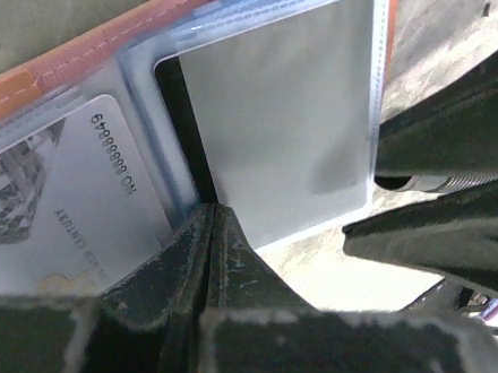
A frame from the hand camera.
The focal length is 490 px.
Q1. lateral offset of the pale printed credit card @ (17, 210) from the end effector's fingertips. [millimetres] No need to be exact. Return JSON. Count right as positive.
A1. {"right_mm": -40}

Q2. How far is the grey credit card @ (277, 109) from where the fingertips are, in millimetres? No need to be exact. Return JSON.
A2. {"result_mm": 39}

